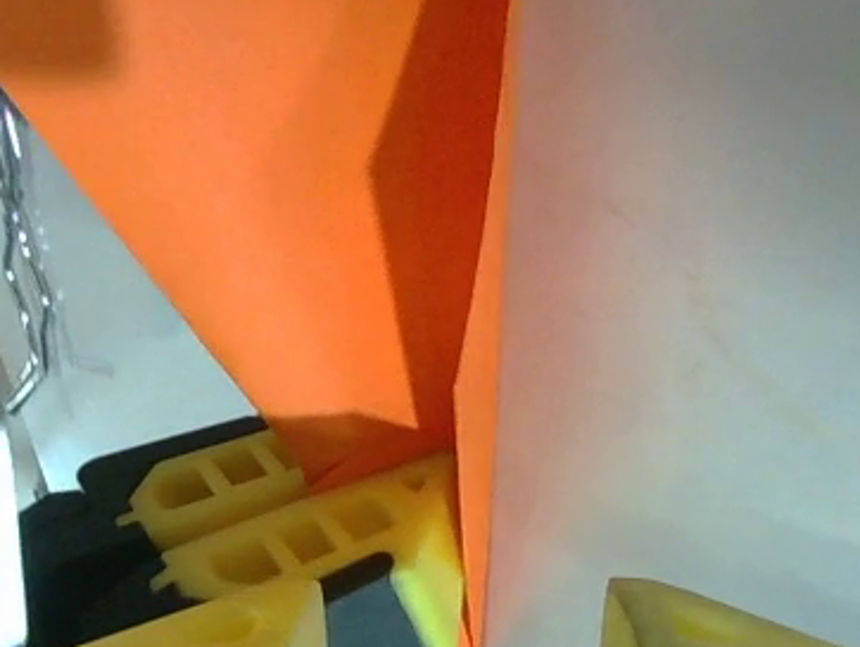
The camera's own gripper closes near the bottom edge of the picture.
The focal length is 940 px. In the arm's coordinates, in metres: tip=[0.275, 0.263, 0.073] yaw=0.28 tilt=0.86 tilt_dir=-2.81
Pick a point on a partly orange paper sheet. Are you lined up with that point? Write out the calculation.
Partly orange paper sheet: at (257, 48)
Spot straight below the gripper: (808, 394)
Error right in the picture ~ -0.068 m
Error up in the picture ~ 0.041 m
Picture right, in the arm's axes = (cos(yaw), sin(yaw)) = (cos(0.28), sin(0.28)) = (0.961, 0.276)
Picture up, in the arm's axes = (-sin(yaw), cos(yaw)) = (-0.276, 0.961)
Move = error right * picture right + error up * picture up = -0.068 * (0.961, 0.276) + 0.041 * (-0.276, 0.961) = (-0.077, 0.021) m
New position = tip + move = (0.275, 0.263) + (-0.077, 0.021) = (0.198, 0.284) m
Distance to move = sqrt((-0.077)**2 + 0.021**2) = 0.080 m
Lined up (within 0.02 m)? 0.080 >= 0.02, so no
